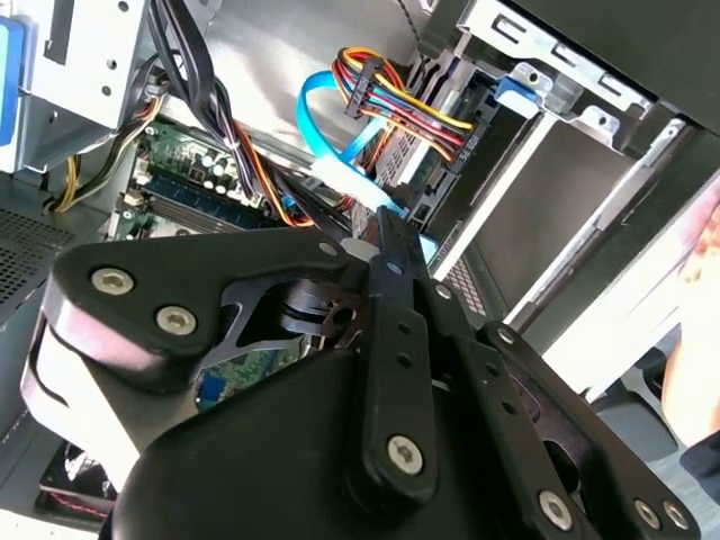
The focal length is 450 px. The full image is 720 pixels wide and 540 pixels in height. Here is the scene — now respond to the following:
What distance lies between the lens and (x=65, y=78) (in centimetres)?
16.0

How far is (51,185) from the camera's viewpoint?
341 mm

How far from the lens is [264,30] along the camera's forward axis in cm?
29.7

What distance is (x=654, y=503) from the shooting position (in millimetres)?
83

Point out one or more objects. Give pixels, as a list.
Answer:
- bright blue flat cable (308, 125)

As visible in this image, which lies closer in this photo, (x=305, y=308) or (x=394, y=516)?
(x=394, y=516)

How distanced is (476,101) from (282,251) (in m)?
0.120

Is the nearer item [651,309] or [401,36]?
[401,36]

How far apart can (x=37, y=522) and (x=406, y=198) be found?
12.76 inches

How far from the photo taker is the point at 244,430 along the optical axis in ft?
0.210

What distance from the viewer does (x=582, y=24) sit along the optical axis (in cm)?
14.7

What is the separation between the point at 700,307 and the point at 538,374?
393 mm

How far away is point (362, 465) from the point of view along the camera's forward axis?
60 millimetres

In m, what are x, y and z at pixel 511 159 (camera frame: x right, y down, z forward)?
(0.066, -0.047, 0.193)

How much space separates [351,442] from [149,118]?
29.7cm

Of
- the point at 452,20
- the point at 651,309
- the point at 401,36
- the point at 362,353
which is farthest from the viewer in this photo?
the point at 651,309

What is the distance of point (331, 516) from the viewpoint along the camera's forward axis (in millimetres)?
59

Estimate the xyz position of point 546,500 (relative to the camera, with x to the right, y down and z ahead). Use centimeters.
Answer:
(2.8, 3.5, 6.6)
